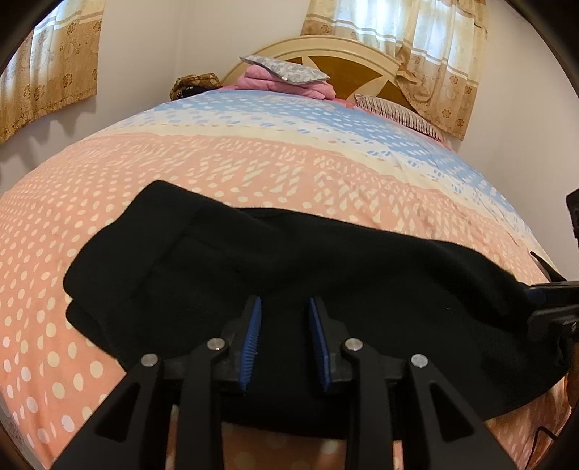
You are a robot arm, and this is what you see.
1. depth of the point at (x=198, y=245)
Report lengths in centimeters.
Around 11.8 cm
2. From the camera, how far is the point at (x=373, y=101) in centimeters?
Around 110.8 cm
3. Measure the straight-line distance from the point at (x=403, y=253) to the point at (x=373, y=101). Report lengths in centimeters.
Around 144.1 cm
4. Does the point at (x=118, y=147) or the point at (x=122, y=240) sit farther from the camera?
The point at (x=118, y=147)
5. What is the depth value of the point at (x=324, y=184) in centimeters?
Around 23.8 cm
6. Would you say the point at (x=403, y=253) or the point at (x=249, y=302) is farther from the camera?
The point at (x=403, y=253)
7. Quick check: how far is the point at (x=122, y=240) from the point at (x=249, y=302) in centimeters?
Around 8.3 cm
